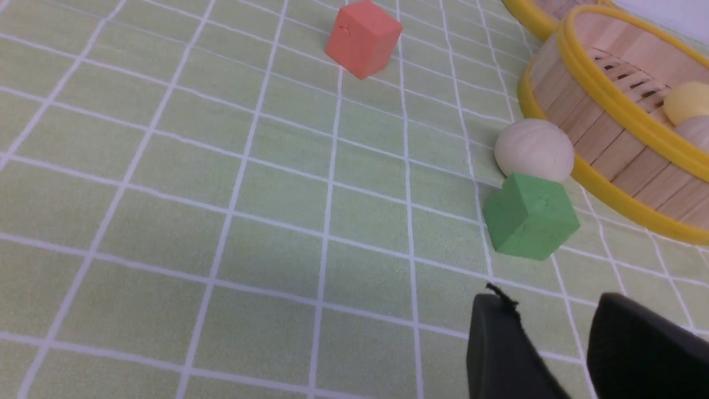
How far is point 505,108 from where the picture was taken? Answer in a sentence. Its depth is about 40.5 cm.
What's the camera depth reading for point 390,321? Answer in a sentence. The camera is 23.0 cm from point 390,321.
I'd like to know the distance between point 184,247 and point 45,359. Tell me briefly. Somewhere around 6.6 cm.
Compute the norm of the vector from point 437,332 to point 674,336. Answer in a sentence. It's about 15.0 cm.
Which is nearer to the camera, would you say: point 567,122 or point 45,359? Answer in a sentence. It's point 45,359.
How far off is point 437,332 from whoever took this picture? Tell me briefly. 23.7 cm, roughly.
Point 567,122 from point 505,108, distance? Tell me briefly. Around 5.2 cm, point to point.
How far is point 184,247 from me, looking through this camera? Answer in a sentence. The camera is 21.6 cm from point 184,247.
